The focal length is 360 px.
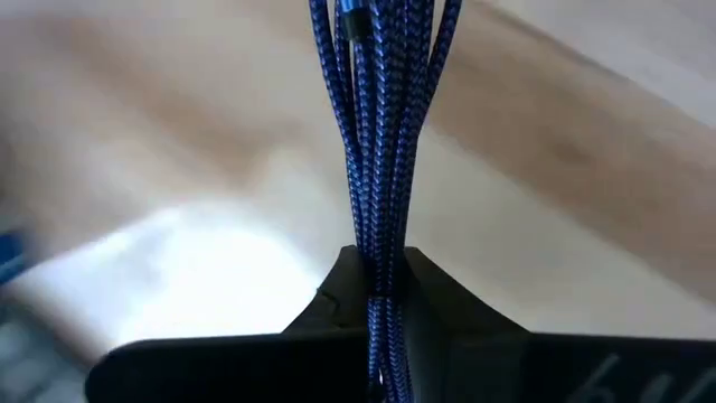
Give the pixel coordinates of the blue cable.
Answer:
(382, 146)

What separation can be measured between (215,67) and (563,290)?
15.3 cm

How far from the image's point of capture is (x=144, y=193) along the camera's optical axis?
0.187 m

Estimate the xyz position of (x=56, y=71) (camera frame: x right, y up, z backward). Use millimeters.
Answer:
(-148, 65, -175)

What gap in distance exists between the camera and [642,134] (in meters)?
0.100

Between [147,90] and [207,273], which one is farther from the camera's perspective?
[207,273]

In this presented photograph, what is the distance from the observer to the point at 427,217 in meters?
0.134

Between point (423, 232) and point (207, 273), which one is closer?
point (423, 232)

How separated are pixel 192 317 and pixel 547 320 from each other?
0.628 feet

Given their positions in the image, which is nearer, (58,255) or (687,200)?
(687,200)

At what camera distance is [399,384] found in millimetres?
107

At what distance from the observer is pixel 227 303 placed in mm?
199

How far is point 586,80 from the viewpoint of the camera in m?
0.099

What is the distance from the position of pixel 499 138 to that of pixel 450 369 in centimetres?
7.7

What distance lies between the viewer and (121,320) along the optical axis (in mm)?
251

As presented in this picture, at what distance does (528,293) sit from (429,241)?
0.040 metres

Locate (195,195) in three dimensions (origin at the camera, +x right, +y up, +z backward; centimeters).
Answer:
(-8.0, 0.4, -17.4)

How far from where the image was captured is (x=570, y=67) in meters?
0.099
